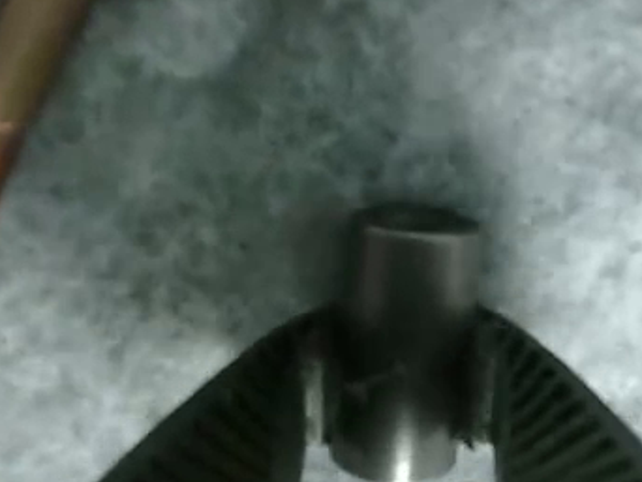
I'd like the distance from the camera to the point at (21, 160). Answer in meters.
0.117m

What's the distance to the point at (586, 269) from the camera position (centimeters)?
11.4cm

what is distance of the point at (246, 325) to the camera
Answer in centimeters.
12.0cm

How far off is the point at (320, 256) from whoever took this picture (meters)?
0.117m

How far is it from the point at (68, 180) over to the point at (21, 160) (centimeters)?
0.6cm

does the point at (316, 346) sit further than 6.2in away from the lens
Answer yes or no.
No

